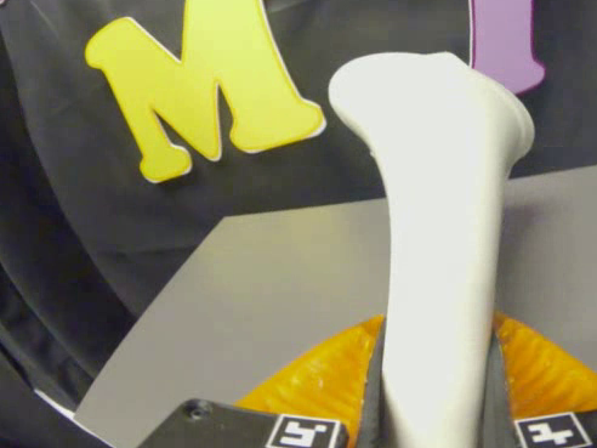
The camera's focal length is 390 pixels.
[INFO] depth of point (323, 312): 24.8 cm
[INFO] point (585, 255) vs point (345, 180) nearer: point (585, 255)
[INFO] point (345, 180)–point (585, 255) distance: 42.2 cm
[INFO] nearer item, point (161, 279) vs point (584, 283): point (584, 283)
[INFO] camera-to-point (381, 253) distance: 28.1 cm
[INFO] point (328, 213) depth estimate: 36.2 cm
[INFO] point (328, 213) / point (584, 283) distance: 23.3 cm
